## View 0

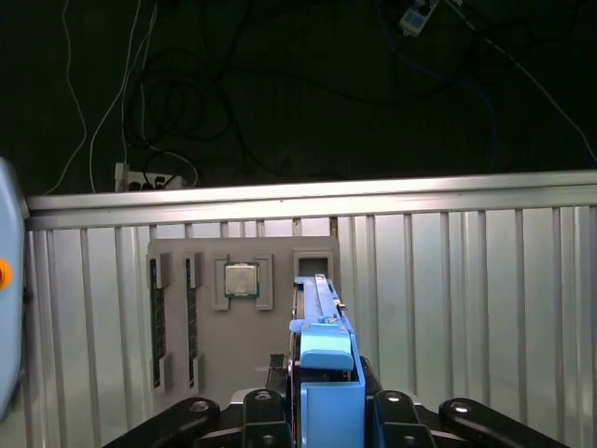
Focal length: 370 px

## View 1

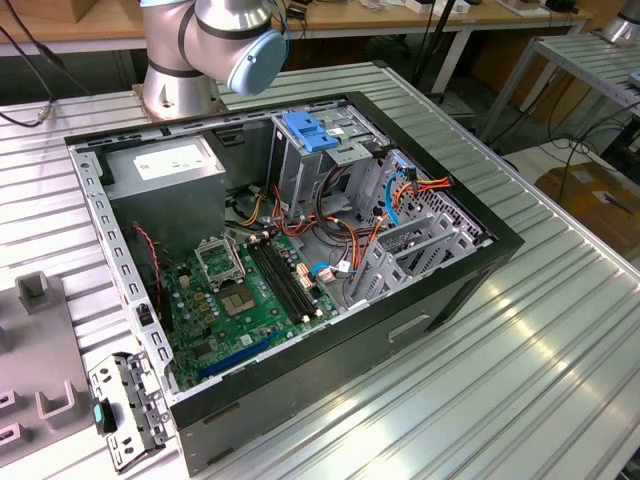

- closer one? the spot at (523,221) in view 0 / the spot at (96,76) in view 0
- The spot at (523,221) in view 0
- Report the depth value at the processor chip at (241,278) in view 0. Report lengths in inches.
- About 15.1 inches
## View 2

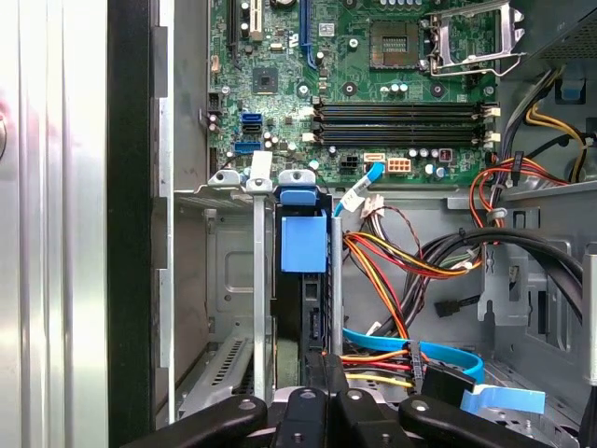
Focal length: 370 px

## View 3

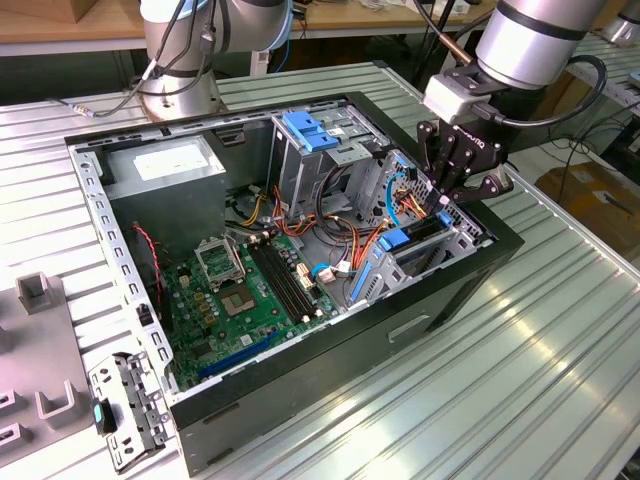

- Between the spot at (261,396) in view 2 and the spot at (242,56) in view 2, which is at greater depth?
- The spot at (242,56) in view 2
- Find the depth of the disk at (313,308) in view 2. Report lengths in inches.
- About 7.2 inches
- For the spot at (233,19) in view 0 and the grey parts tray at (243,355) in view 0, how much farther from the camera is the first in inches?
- About 32.0 inches
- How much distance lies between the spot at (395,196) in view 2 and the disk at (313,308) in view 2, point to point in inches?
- About 6.9 inches
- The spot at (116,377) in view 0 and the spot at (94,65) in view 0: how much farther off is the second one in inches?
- About 32.5 inches
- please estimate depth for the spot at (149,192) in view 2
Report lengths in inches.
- About 6.3 inches
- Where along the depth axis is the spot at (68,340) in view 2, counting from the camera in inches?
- About 6.3 inches
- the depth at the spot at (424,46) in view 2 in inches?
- About 12.4 inches
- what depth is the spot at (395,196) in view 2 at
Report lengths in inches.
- About 12.8 inches
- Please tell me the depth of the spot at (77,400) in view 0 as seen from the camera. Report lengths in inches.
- About 16.3 inches
